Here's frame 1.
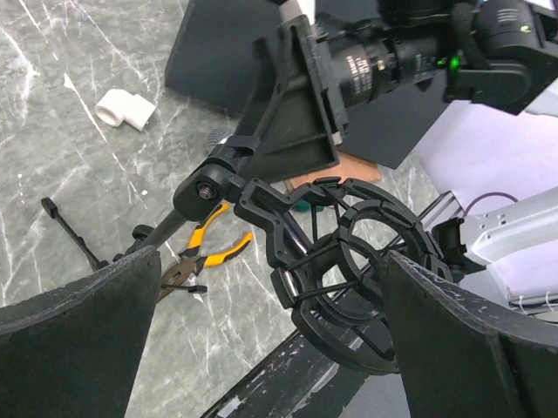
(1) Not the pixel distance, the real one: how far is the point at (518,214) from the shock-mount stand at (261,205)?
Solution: ~43.9cm.
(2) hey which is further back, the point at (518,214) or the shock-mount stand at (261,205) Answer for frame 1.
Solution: The point at (518,214).
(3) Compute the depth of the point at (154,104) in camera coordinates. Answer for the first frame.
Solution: ~51.9cm.
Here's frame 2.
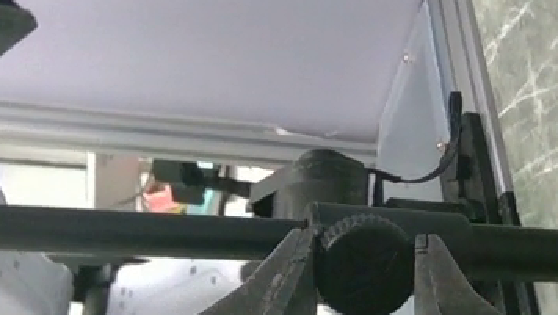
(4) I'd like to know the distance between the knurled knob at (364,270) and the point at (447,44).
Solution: ~45.7cm.
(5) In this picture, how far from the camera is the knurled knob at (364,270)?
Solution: ~13.8cm.
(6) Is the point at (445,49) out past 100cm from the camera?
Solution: No.
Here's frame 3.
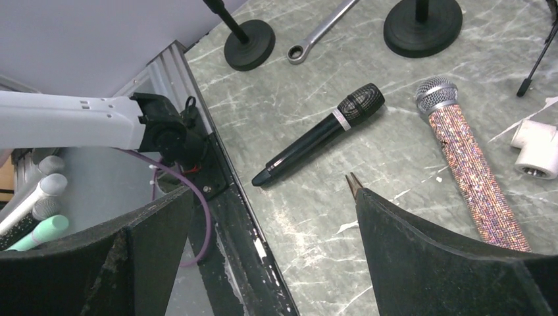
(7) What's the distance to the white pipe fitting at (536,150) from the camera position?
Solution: ~31.3cm.
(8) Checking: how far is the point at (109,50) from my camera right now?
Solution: ~61.4cm.
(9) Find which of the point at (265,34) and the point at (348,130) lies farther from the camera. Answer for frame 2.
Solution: The point at (348,130).
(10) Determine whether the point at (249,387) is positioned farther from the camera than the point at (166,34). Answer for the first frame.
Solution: No.
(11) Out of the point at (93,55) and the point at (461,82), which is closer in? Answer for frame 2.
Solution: The point at (461,82).
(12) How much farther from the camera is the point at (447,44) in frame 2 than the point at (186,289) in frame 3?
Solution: 9.4cm.
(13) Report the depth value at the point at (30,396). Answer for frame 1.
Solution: ~7.4cm.
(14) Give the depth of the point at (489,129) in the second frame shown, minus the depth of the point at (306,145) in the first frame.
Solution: 18.1cm.
